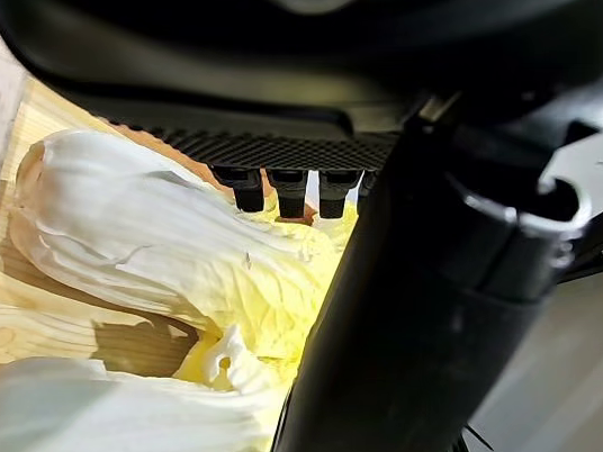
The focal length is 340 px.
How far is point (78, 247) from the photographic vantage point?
0.560ft

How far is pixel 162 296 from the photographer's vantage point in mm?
197

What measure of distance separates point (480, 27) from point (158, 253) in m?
0.185

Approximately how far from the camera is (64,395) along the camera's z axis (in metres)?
0.126

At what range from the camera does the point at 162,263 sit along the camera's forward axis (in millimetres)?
194

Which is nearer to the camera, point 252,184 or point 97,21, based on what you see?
point 97,21

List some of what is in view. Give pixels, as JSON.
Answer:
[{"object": "pale cabbage", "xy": [135, 244]}]

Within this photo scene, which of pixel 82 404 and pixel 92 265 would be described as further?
pixel 92 265

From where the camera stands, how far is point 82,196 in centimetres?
17.3

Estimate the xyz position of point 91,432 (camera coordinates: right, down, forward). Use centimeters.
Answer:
(-7.5, 7.4, 12.1)

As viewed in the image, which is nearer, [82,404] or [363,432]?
[363,432]

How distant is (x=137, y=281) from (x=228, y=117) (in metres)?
0.155

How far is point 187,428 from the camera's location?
0.145 meters

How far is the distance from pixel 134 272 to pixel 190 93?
0.153m

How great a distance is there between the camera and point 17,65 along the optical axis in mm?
202

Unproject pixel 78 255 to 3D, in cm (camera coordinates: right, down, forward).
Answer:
(-10.7, 1.5, 17.1)

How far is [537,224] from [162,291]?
192 millimetres

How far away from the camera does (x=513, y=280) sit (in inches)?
1.72
